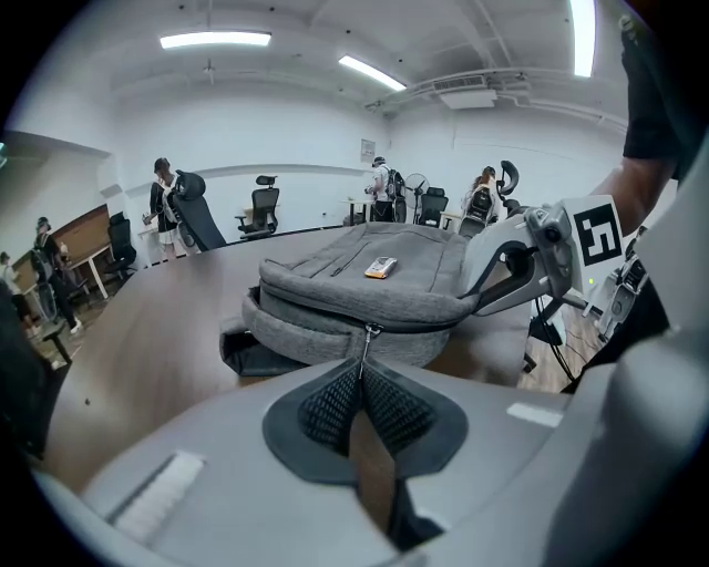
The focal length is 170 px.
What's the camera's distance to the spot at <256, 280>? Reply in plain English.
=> Its depth is about 0.32 metres.
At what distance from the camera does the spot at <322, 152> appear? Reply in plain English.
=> That's 2.80 metres.
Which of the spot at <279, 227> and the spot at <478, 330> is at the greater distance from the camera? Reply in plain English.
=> Probably the spot at <279, 227>.
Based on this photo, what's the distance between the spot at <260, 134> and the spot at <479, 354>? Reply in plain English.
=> I'd say 3.56 metres.
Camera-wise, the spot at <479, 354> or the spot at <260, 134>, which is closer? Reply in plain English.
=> Should be the spot at <479, 354>.
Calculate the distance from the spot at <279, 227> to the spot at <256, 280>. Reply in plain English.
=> Best guess: 3.20 metres.
